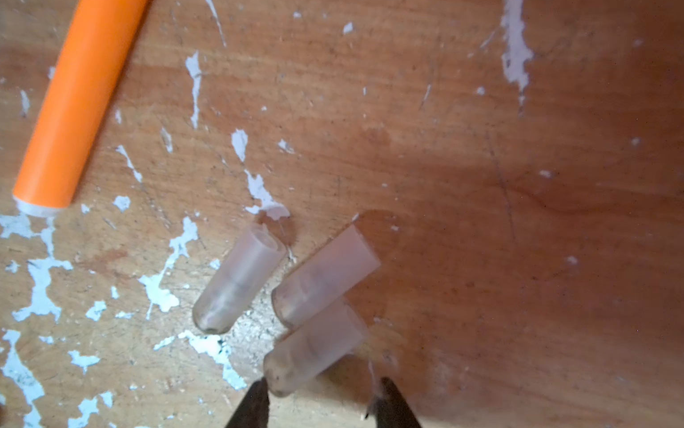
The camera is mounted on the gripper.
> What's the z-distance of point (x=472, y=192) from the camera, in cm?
9.9
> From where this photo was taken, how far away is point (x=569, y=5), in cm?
9.2
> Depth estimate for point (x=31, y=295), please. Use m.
0.115
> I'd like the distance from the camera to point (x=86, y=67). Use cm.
9.3
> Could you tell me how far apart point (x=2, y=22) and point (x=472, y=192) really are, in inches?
7.0
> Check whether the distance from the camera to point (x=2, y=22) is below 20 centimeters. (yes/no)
yes
